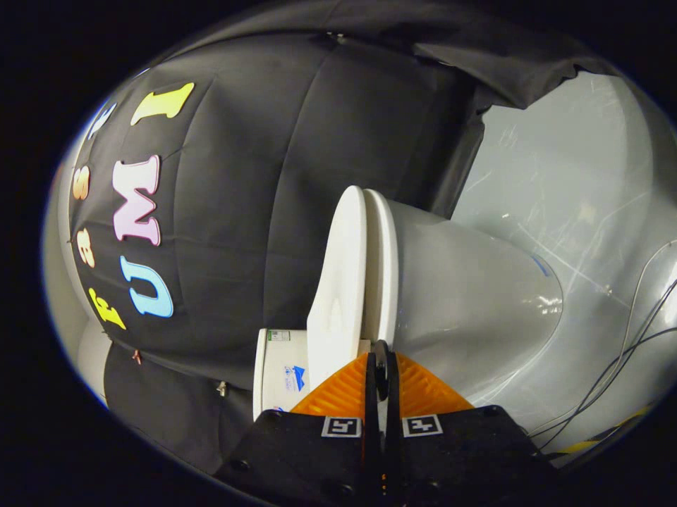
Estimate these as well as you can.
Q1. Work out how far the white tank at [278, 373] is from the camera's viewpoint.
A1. 46.8 cm

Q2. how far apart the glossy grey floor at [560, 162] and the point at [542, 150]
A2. 7.4 cm

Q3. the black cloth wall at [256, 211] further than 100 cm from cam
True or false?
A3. false

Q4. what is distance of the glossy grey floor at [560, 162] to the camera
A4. 29.6 cm

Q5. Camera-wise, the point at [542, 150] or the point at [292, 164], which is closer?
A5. the point at [542, 150]

